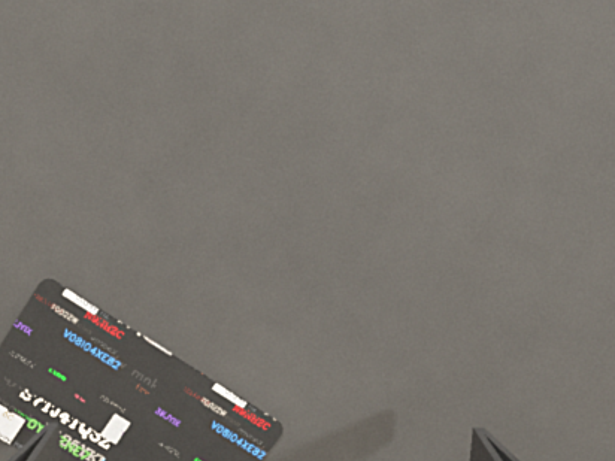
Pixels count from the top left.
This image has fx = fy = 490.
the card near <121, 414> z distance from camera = 151 mm
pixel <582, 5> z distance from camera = 133 mm
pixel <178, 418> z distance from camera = 152 mm
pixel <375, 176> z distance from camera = 140 mm
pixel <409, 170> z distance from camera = 140 mm
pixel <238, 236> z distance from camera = 141 mm
